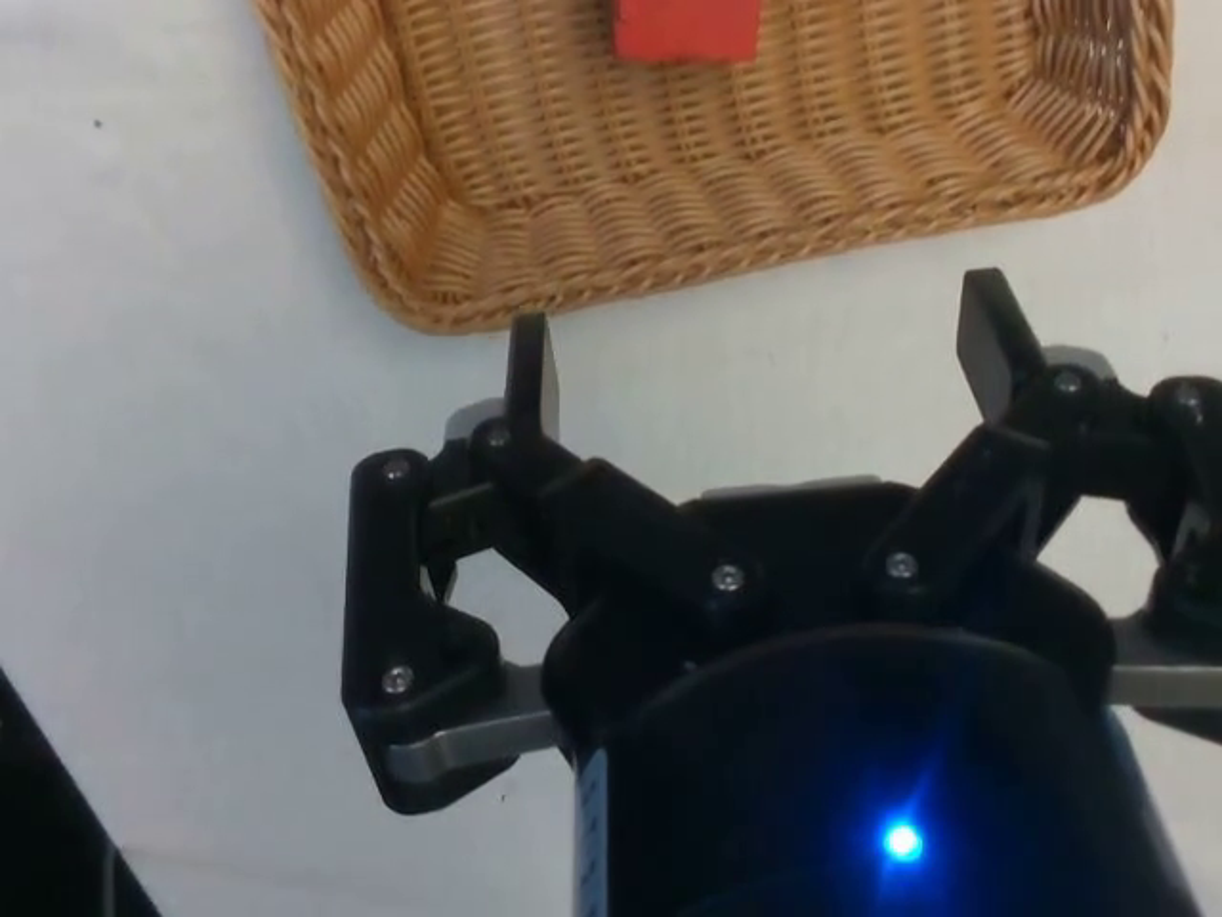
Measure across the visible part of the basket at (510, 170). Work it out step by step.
Actual size ≈ 29.3 cm
Edge pixels: (316, 166), (1140, 166)
Size in pixels = 1140 - 316 = 824 px
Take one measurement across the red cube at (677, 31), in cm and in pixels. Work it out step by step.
Actual size ≈ 4.7 cm
Edge pixels: (615, 31), (757, 31)
Size in pixels = 757 - 615 = 142 px
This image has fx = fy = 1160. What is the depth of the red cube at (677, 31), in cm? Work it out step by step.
Distance = focal length × actual size / size in pixels = 1160 × 4.7 / 142 = 38.4 cm
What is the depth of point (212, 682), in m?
0.625
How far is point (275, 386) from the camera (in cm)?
53.2
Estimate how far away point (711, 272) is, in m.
0.434
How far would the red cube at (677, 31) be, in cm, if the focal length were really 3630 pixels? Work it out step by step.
Distance = focal length × actual size / size in pixels = 3630 × 4.7 / 142 = 120.1 cm
